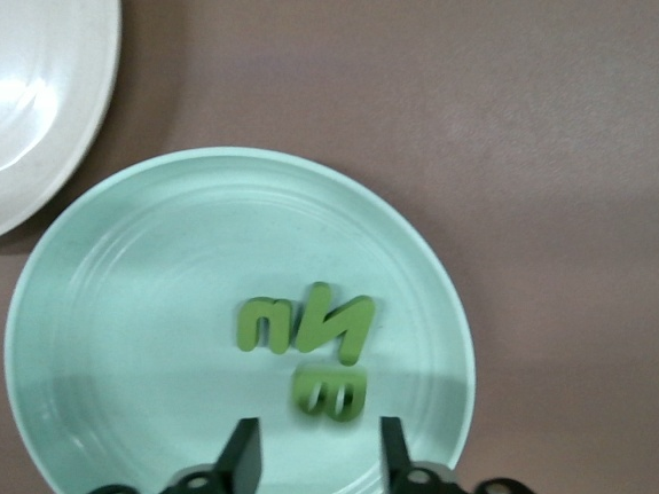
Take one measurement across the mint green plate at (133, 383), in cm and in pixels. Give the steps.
Actual size ≈ 19.6 cm
Edges: (17, 286), (471, 406)
Size in pixels = √((471 − 17)² + (406 − 286)²) = 470 px
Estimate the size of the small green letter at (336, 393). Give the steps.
Actual size ≈ 3.3 cm
Edges: (293, 391), (365, 395)
Size in pixels = √((365 − 293)² + (395 − 391)²) = 72 px
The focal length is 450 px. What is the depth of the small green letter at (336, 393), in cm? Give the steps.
Depth = focal length × actual size ÷ size in pixels = 450 × 3.3 ÷ 72 = 20.6 cm
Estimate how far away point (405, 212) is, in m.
0.200
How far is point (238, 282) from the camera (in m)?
0.204
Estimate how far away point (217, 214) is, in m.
0.196
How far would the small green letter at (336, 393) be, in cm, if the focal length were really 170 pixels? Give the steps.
Depth = focal length × actual size ÷ size in pixels = 170 × 3.3 ÷ 72 = 7.8 cm
